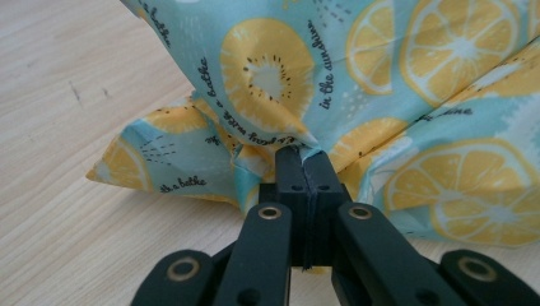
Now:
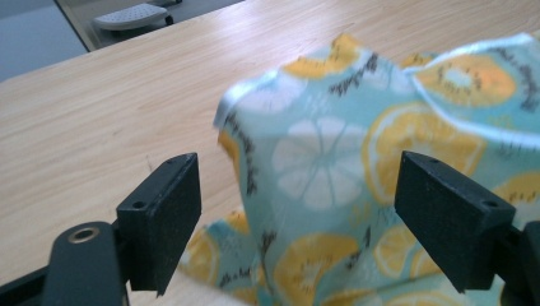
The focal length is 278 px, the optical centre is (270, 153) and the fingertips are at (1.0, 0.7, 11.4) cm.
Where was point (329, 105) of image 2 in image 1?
out of view
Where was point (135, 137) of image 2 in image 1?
[54, 65]
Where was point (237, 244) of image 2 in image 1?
[168, 150]
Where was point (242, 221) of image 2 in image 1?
[173, 116]
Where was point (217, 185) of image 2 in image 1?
[150, 97]
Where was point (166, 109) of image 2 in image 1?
[88, 33]
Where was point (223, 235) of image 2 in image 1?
[146, 139]
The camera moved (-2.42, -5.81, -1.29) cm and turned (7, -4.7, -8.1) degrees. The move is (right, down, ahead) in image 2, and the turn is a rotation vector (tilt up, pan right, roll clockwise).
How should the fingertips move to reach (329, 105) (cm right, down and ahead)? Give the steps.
In image 1: out of view, so can't triangulate
Depth by eye ~ 13.4 cm
Right of the camera = (x - centre x) * depth / focal length = (329 - 270) * 13.4 / 278 = 2.8 cm
Down from the camera = (y - centre y) * depth / focal length = (105 - 153) * 13.4 / 278 = -2.3 cm
From the fingertips = (right, down, depth) - fingertips = (2.8, -2.3, 13.4) - (1.0, 0.7, 11.4) = (1.8, -3.0, 2.0) cm
Between the fingers? no
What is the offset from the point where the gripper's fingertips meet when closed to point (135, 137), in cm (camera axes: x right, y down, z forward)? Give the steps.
In image 1: (54, 65)
Lens distortion: small
Corrected for the turn = (54, 65) rotated by (-7, 4.7, 8.1) degrees = (106, 80)
Shift in y = 80 - 137 = -57 px
Pixels from centre = 80 - 153 = -73 px
Depth = (focal length * move down - pixels from centre * move ahead) / shift = (278 * (-5.81) - (-73) * (-1.29)) / (-57) = (-1615.18 - 94.17) / (-57) = -1709.35 / (-57) = 30.0 cm
Right of the camera ~ -14.7 cm
Down from the camera ~ -1.8 cm
From the fingertips = (right, down, depth) - fingertips = (-14.7, -1.8, 30.0) - (1.0, 0.7, 11.4) = (-15.7, -2.5, 18.6) cm
Between the fingers? no
